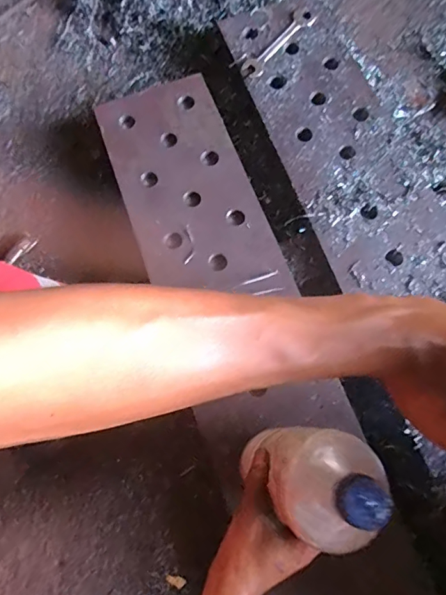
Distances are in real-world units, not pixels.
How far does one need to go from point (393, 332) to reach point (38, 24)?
95.7 cm

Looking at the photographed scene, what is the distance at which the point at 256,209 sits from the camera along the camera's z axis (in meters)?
0.695

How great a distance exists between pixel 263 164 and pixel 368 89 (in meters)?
0.206

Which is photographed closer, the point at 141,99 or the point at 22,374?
the point at 22,374

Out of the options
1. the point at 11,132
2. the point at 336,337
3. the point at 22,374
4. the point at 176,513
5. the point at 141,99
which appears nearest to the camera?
the point at 22,374

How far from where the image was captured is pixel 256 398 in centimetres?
63.3

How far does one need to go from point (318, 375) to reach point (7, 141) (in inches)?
31.50

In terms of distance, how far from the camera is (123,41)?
2.889 feet

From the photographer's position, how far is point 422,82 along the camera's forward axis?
852 millimetres

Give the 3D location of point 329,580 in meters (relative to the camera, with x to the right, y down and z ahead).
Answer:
(0.127, 0.335, 0.558)

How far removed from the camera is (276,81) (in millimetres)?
759

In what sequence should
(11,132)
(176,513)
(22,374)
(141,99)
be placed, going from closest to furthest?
(22,374) < (176,513) < (141,99) < (11,132)

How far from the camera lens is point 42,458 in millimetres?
680

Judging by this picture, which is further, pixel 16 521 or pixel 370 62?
pixel 370 62

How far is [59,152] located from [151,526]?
62.9 cm

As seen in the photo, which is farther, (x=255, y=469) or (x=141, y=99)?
(x=141, y=99)

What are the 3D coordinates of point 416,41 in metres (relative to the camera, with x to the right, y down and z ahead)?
(0.369, -0.488, 0.874)

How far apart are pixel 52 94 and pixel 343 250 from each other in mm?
612

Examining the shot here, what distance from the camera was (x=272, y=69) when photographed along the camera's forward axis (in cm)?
76.4

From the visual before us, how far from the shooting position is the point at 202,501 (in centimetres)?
65.7

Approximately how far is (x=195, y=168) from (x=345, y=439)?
0.495m

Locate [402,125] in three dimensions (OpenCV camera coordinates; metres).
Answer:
(0.324, -0.309, 0.826)

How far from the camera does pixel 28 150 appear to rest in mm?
839
